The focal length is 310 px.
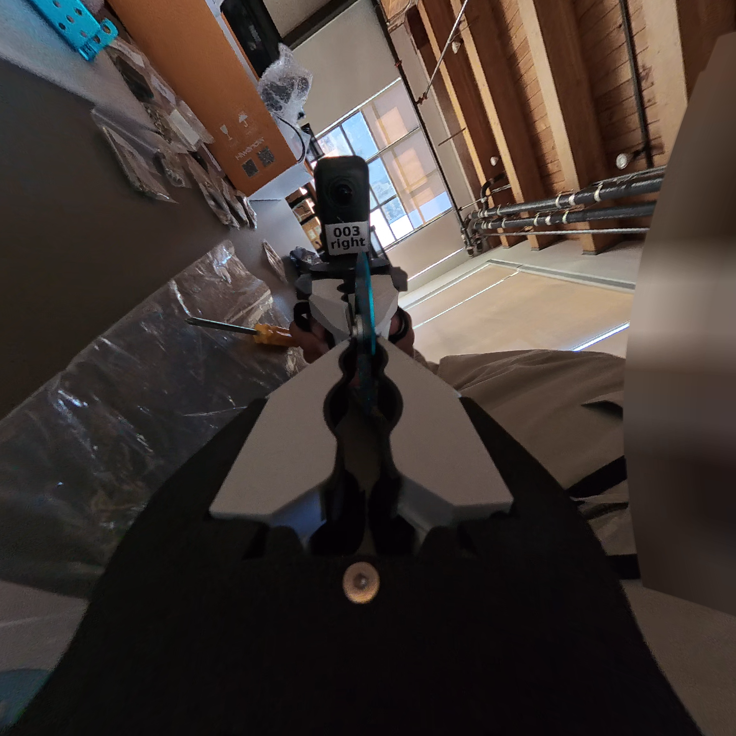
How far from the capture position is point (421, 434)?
83 millimetres

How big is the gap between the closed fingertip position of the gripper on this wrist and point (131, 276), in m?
0.125

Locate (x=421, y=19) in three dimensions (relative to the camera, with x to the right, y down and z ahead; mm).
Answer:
(828, -5358, 4746)

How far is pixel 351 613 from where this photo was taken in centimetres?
4.6

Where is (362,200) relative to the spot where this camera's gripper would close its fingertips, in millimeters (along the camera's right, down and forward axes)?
(-5, -127, 108)

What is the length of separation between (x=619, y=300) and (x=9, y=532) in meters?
3.565

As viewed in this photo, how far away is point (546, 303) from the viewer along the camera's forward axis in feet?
10.929

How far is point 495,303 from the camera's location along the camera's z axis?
13.088 ft

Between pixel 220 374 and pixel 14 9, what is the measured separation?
0.743ft

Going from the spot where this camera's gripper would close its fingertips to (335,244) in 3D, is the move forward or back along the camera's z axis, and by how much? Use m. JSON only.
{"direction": "forward", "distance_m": 0.132}

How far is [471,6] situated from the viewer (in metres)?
3.604

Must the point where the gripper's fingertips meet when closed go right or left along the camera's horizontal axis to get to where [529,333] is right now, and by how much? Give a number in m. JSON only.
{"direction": "right", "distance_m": 1.576}

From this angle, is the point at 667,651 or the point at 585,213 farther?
the point at 585,213

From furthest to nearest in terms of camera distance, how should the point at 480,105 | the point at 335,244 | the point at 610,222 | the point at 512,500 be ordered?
the point at 480,105 → the point at 610,222 → the point at 335,244 → the point at 512,500

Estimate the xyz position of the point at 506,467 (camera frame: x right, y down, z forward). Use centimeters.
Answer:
(3.3, 2.4, 7.4)

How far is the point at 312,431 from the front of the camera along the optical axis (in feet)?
0.273

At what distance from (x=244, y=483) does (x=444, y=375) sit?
0.409 m

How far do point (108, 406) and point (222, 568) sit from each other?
0.311ft

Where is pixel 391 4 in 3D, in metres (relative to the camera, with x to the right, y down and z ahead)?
(0.333, -5.145, 4.365)

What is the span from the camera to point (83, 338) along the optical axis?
120 mm

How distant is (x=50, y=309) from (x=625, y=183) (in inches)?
139.45

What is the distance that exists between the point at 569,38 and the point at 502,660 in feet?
14.808

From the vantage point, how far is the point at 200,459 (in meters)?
0.075

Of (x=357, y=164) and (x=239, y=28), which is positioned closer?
(x=357, y=164)

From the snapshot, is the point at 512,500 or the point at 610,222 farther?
the point at 610,222

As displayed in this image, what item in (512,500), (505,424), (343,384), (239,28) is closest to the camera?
(512,500)

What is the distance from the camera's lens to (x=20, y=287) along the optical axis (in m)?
0.108
